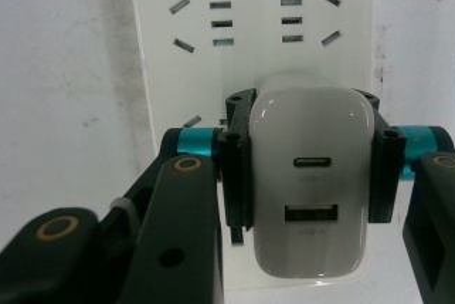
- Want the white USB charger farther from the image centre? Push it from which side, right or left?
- left
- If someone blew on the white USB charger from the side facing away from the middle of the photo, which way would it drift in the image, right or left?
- left
